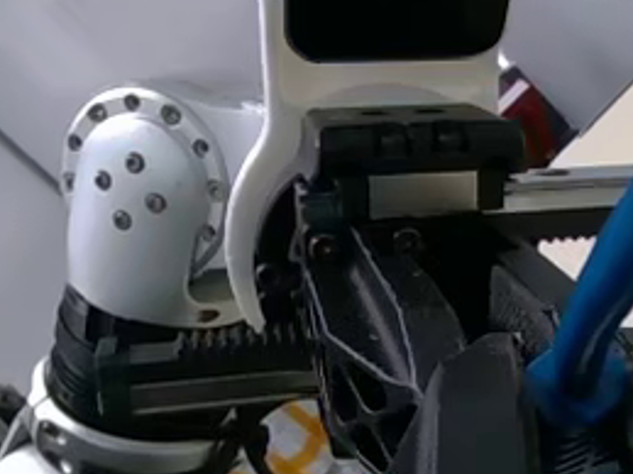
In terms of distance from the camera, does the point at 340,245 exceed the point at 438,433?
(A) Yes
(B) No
A
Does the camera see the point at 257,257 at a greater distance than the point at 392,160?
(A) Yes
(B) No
A
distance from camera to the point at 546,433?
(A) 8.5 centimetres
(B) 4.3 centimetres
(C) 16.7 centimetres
A
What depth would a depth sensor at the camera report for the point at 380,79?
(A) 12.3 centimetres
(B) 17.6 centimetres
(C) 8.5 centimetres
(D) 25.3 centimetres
B
